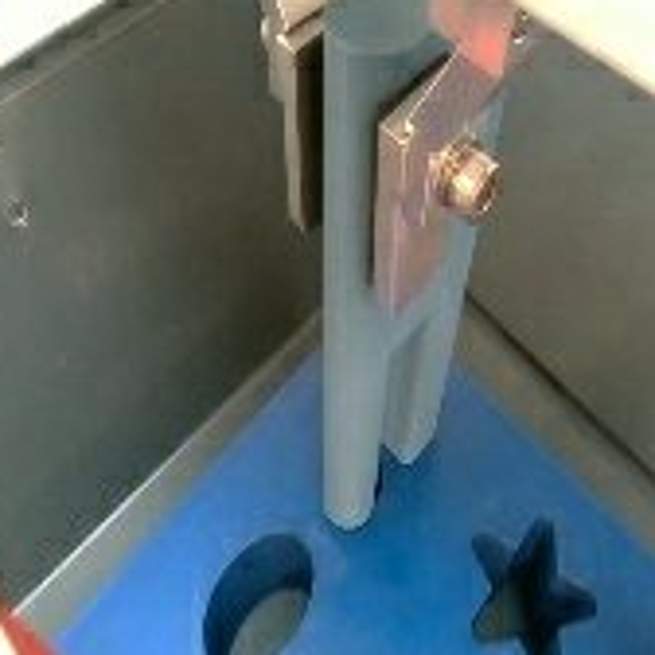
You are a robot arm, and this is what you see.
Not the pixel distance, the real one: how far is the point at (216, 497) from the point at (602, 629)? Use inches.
5.7 in
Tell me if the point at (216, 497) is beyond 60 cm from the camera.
no
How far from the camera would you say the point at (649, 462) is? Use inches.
11.1 in
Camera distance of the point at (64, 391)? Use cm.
25.4 cm
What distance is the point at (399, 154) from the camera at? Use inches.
4.3 in
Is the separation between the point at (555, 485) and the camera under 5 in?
no
